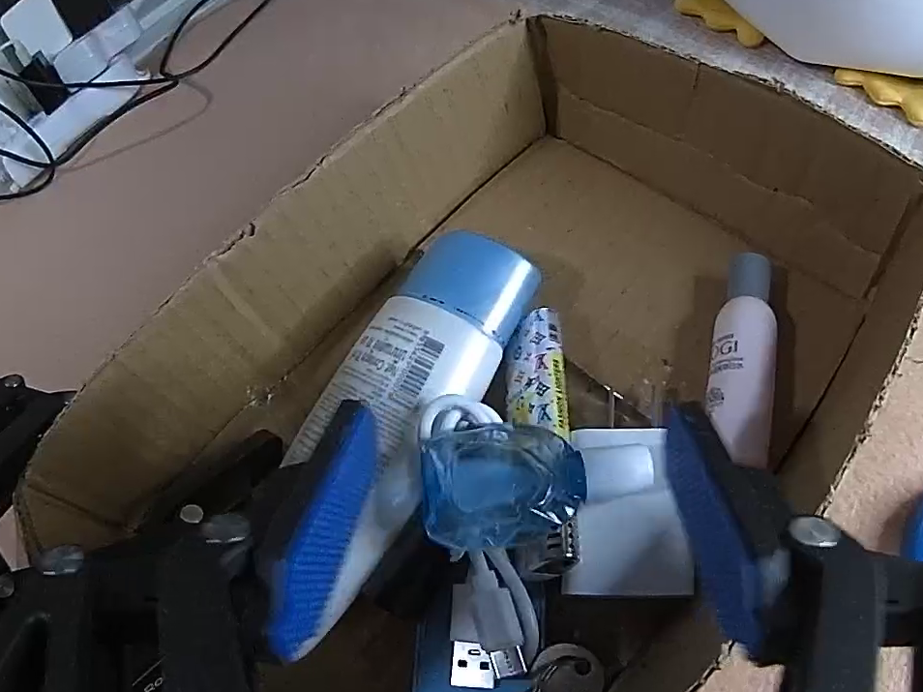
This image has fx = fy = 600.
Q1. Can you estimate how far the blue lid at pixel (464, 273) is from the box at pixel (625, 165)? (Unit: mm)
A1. about 89 millimetres

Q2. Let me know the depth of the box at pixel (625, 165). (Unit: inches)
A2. about 9.3 inches

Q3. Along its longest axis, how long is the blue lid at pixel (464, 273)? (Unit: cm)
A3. about 3.8 centimetres

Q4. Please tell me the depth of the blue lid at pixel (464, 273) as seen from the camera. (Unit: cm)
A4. about 18.5 centimetres

